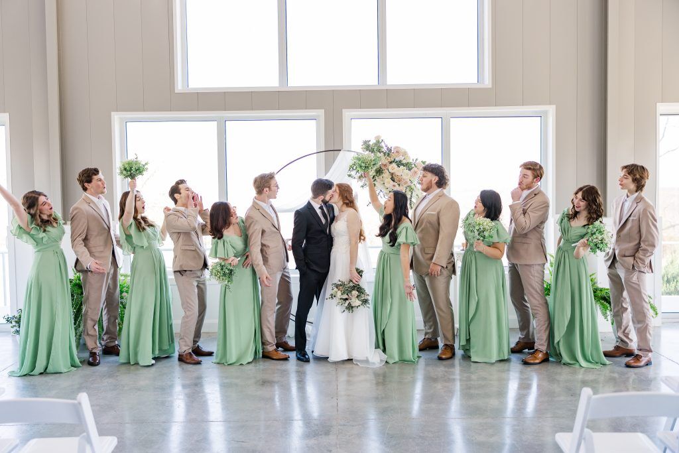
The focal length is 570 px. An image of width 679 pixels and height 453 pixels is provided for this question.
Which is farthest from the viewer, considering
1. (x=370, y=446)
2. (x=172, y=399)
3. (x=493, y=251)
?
(x=493, y=251)

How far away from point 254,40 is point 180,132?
53.8 inches

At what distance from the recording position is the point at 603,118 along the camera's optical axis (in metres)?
6.46

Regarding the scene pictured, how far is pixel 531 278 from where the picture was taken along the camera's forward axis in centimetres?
509

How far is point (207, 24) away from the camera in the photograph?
668 cm

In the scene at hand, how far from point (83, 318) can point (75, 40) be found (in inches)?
129

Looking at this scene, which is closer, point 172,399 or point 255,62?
point 172,399

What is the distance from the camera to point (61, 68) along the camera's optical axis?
257 inches

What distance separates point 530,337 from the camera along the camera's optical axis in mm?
5434

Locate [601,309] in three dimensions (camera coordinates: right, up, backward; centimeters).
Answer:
(264, -83, -578)

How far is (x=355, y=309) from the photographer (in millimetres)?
5000

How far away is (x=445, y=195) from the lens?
5215 mm

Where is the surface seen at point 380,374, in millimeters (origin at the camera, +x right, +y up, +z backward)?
(336, -1219, -4730)

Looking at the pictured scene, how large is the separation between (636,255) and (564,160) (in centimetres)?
187

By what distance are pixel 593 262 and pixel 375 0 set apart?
3.89 meters

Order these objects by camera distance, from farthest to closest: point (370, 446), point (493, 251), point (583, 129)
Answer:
point (583, 129)
point (493, 251)
point (370, 446)

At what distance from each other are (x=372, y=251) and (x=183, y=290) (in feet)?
8.10

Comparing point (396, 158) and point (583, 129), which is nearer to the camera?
point (396, 158)

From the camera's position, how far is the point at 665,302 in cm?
688

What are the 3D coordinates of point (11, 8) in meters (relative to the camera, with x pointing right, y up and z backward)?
(-3.74, 2.48, -6.54)

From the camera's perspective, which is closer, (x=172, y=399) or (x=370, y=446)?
(x=370, y=446)

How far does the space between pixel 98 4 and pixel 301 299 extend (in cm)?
419

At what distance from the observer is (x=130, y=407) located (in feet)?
13.3
